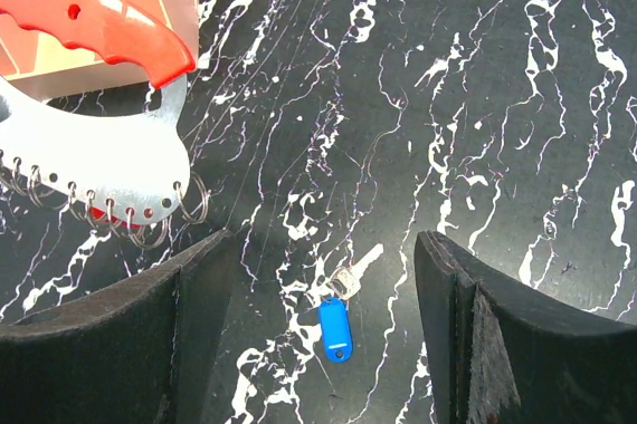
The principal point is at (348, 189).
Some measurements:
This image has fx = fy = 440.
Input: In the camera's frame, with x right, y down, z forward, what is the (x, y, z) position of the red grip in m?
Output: (-0.110, -0.072, 0.183)
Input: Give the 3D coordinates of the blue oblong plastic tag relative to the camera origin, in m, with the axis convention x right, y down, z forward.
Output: (-0.013, 0.096, 0.342)
